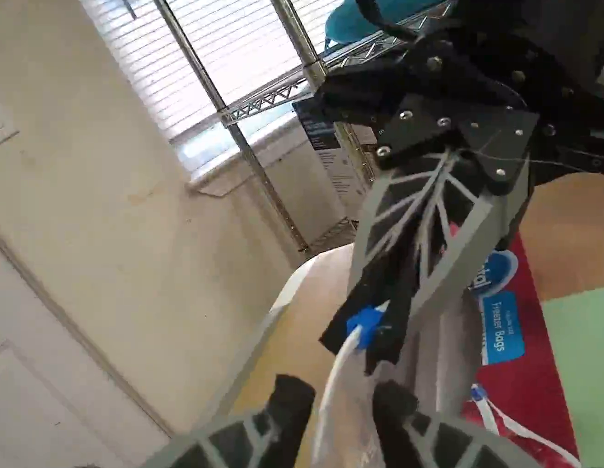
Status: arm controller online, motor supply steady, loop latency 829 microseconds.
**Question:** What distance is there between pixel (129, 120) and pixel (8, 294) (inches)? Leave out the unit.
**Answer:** 18.1

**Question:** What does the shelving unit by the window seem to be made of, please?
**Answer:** It seems to be made of shiny metal.

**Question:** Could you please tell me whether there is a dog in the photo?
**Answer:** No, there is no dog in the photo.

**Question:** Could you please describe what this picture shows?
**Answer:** A tilted view of a room shows black and grey robotic grippers around a clear plastic bag with a blue and white zipper, with a red freezer bag box, a wire shelf and a window with blinds nearby.

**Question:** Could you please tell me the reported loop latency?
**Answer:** 829 microseconds

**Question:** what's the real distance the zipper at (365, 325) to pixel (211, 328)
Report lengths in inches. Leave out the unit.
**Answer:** 41.2

